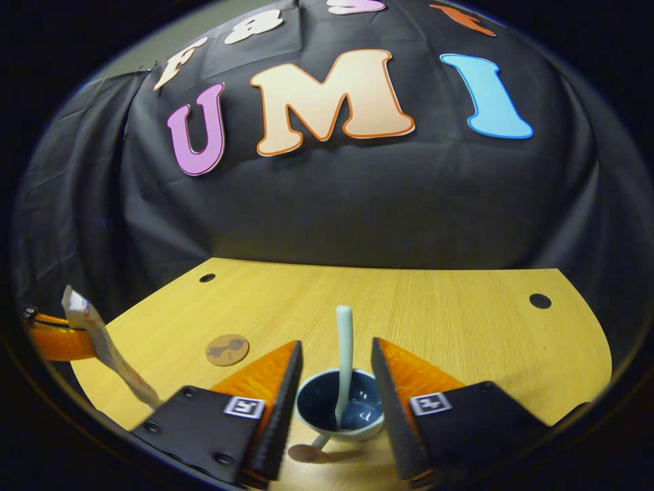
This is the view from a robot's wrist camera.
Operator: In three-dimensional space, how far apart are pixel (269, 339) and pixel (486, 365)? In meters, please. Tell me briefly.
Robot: Going straight from pixel (269, 339) to pixel (486, 365) covers 0.341 m.
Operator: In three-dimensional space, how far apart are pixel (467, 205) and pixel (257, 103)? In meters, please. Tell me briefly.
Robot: Going straight from pixel (467, 205) to pixel (257, 103) covers 0.633 m.
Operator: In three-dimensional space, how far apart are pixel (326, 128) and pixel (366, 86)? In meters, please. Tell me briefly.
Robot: Going straight from pixel (326, 128) to pixel (366, 86) covers 0.160 m.
